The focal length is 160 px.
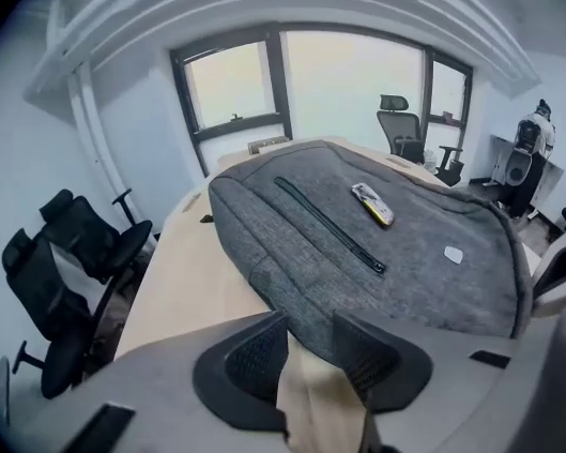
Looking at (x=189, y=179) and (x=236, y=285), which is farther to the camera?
(x=189, y=179)

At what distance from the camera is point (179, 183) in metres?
1.329

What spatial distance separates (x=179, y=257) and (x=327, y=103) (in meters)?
1.644

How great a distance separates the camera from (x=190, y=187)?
136.8cm

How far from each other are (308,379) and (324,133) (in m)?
1.709

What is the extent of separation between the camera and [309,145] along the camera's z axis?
236 millimetres

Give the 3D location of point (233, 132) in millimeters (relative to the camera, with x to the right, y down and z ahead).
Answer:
(-470, -865, 1381)

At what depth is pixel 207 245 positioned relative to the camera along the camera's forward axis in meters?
0.266

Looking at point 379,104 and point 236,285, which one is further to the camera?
point 379,104

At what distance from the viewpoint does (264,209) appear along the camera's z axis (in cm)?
15.4

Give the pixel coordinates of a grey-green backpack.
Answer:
[389,248]

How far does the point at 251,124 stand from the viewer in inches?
53.19

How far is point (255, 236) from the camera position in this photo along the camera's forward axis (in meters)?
0.140

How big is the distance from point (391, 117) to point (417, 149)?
0.445m

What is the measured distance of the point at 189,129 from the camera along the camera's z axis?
1289 mm

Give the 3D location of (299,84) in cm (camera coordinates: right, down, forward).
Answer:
(10.0, -124.3, 115.5)

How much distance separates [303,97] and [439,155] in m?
1.919

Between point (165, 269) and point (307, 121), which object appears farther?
point (307, 121)
